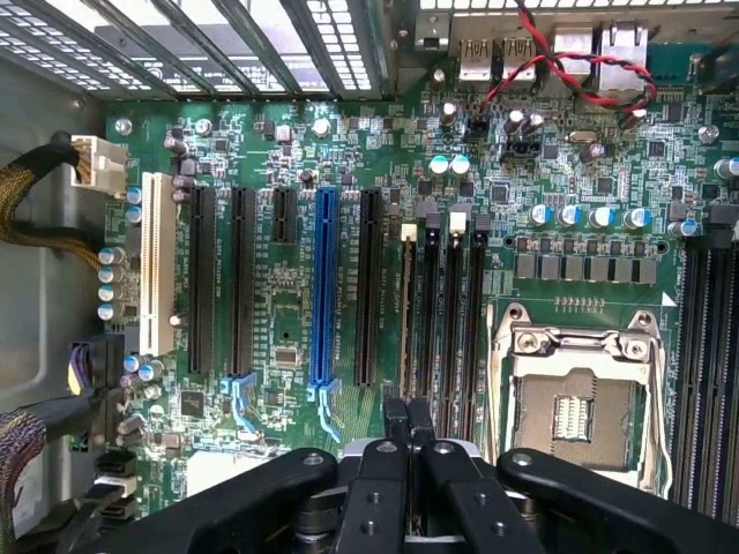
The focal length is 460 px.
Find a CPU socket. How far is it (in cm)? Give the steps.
Location: (577, 417)
Endpoints: (490, 394), (661, 403)
Size in the image = sqrt((661 - 490)^2 + (403 - 394)^2) = 171 px
Real size: about 7.4 cm
Distance from the camera = focal length * real size / size in the image = 460 * 7.4 / 171 = 19.9 cm
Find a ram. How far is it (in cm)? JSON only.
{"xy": [407, 317], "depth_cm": 20.9}
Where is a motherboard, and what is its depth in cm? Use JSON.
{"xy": [290, 324], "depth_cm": 21.9}
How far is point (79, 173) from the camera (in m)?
0.199
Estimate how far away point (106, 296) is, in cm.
21.9
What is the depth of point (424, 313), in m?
0.208
